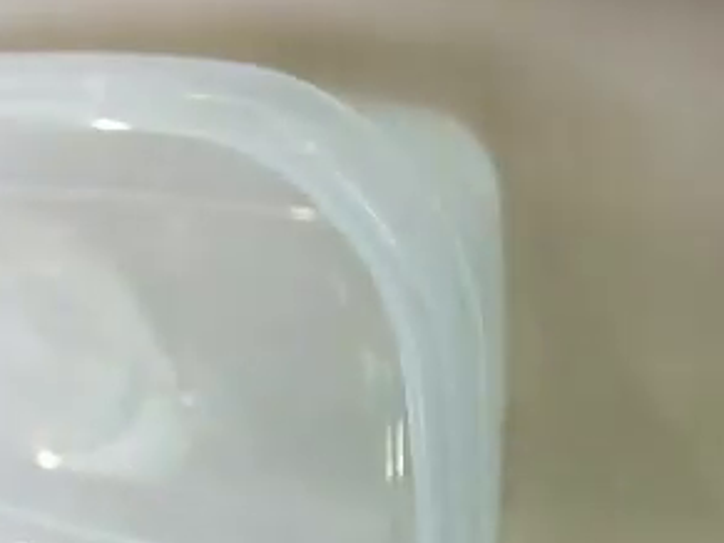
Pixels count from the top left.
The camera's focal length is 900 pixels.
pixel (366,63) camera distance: 20.1 cm.
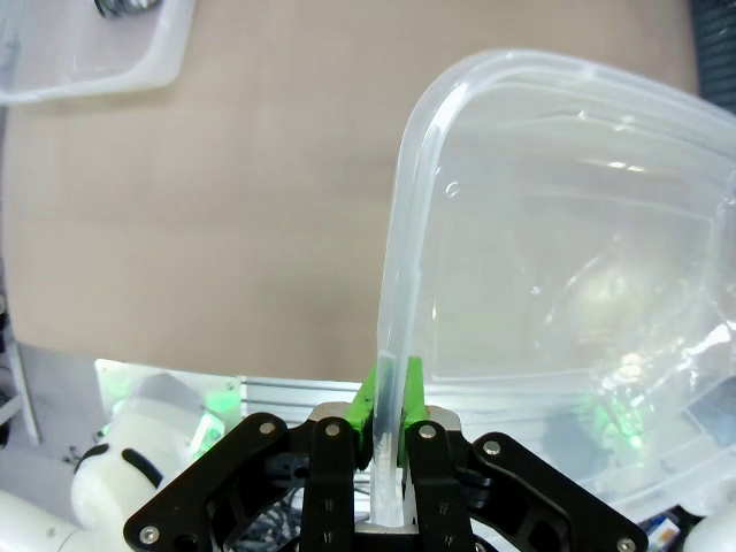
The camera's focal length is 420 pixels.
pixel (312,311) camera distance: 41.3 cm.
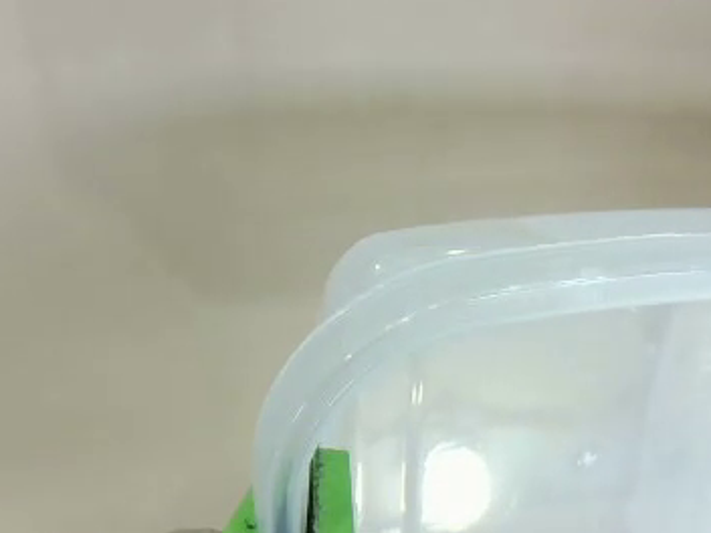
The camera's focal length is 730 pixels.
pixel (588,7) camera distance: 33.1 cm.
